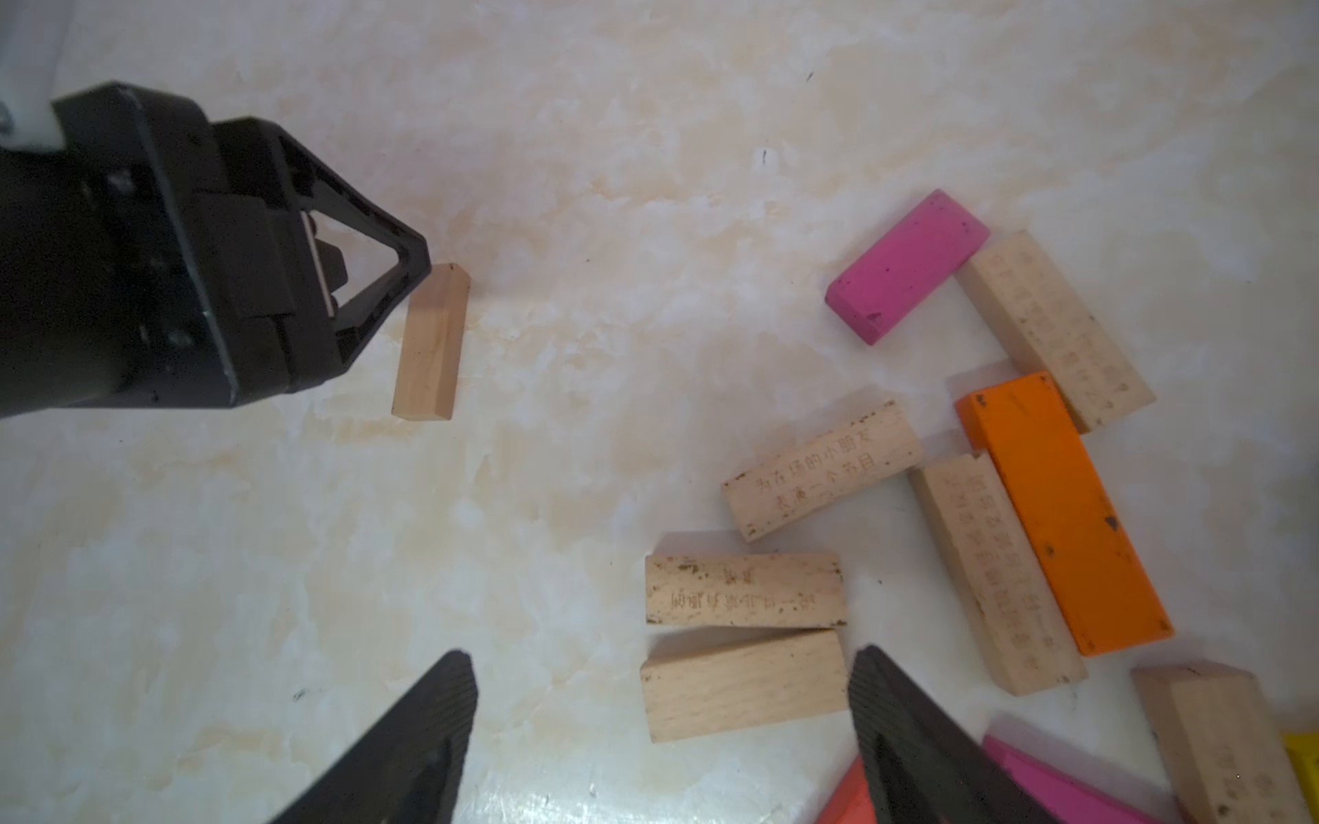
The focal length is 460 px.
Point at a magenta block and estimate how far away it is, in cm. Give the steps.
Pixel: (936, 238)
Endpoints: (881, 237), (930, 292)
Span in the image = √((930 − 881)² + (292 − 237)²) = 74 px
True span ≈ 2.9 cm
Depth = focal length × true span ÷ span in the image = 460 × 2.9 ÷ 74 = 18.0 cm
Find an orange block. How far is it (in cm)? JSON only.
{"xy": [1014, 416], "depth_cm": 17.3}
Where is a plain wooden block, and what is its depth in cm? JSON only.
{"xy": [780, 679], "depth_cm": 16.9}
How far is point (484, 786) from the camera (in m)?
0.194
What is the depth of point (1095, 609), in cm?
15.5
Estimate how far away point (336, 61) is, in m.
0.311
